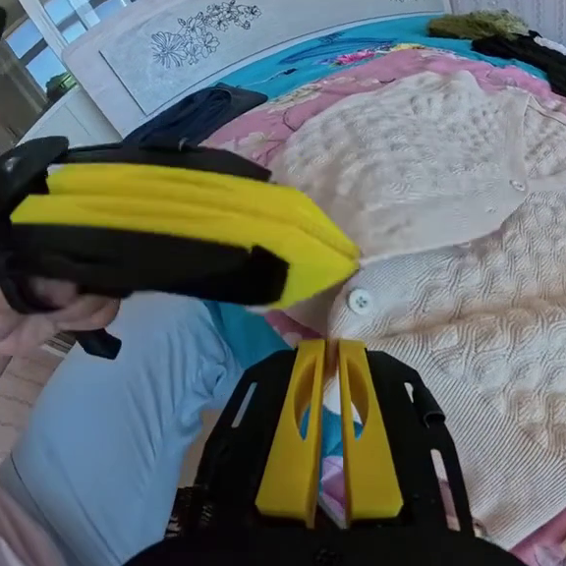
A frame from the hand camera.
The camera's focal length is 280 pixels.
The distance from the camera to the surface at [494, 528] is 0.092 metres.
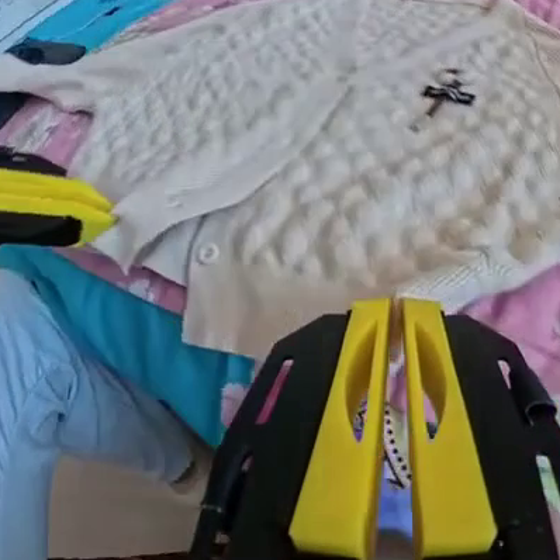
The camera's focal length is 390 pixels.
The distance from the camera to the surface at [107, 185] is 0.396 metres.
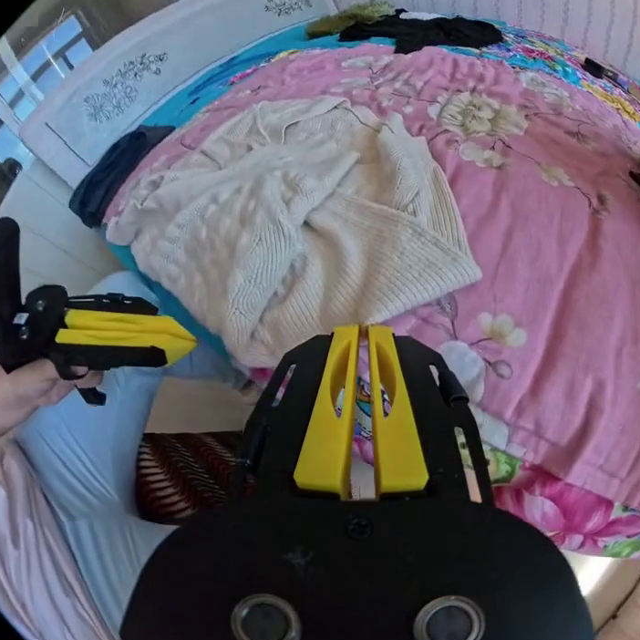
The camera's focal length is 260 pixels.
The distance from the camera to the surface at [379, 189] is 0.262 metres.
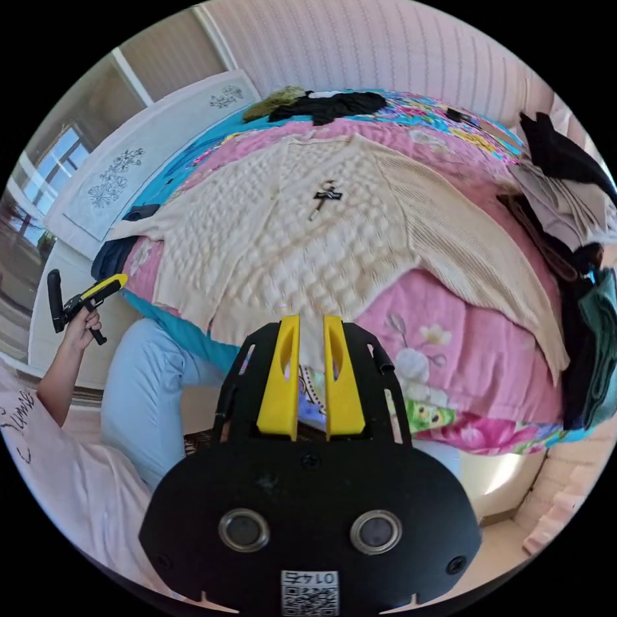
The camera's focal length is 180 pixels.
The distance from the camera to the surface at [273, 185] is 0.375 metres.
